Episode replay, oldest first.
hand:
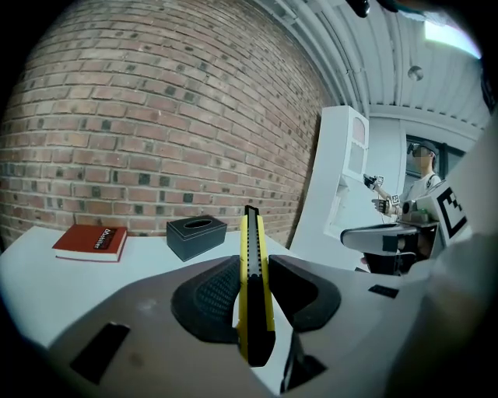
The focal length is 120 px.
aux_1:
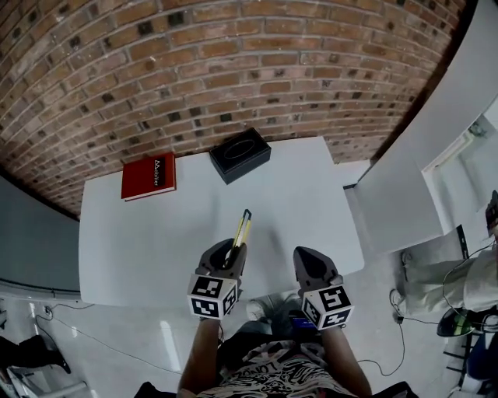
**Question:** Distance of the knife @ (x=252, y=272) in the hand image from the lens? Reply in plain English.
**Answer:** That's 3.9 inches.

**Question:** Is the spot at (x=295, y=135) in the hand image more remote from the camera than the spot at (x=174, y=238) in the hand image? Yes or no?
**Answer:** Yes.

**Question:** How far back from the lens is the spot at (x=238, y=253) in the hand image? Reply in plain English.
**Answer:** It's roughly 17.5 inches from the lens.

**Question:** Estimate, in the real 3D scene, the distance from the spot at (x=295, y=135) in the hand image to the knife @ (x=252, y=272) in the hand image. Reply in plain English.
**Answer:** Just about 37.7 inches.

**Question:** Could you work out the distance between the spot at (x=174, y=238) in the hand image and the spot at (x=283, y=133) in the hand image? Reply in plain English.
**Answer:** The distance is about 32.7 inches.

